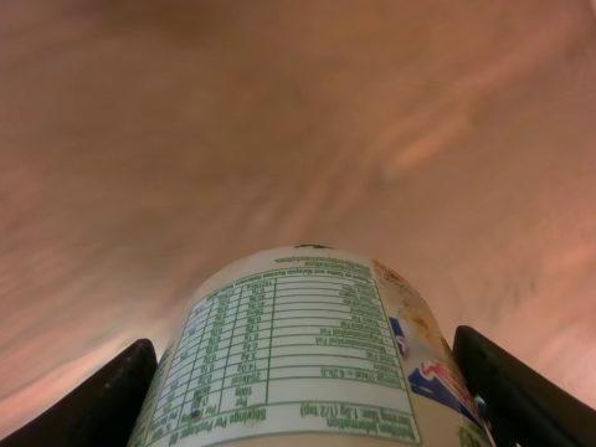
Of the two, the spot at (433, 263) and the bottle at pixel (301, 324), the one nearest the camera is the bottle at pixel (301, 324).
